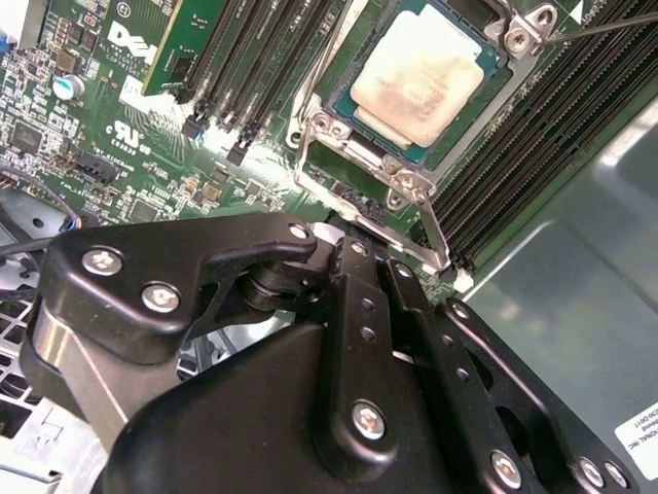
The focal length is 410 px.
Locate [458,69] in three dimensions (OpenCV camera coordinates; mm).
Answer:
(52, -69, 160)

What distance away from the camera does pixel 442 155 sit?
0.185 m

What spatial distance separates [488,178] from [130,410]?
0.579 feet

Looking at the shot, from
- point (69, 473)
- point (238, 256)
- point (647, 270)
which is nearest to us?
point (238, 256)

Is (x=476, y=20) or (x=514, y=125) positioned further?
(x=514, y=125)

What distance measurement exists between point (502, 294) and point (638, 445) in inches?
3.42

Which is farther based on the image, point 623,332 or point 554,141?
point 554,141

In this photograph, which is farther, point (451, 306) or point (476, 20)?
point (476, 20)

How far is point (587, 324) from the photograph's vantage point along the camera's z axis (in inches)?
6.00

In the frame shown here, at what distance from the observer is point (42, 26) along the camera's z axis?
15.8cm

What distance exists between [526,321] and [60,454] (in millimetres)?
206

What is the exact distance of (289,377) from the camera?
7.0 centimetres

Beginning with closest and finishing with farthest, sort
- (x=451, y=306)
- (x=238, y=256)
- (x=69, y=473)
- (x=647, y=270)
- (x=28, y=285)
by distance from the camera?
(x=238, y=256) < (x=451, y=306) < (x=647, y=270) < (x=69, y=473) < (x=28, y=285)

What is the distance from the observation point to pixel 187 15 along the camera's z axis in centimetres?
13.4

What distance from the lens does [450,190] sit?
19.3cm

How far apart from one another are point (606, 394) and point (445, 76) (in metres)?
0.128

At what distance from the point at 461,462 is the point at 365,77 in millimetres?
140

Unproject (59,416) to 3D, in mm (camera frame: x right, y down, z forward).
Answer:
(-126, 81, 190)

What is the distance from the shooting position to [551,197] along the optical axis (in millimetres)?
195

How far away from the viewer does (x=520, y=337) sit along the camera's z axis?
0.177m

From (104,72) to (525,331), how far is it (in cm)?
21.0

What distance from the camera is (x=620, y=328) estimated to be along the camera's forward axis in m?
0.141

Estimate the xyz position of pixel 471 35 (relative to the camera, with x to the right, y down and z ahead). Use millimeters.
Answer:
(56, -81, 157)
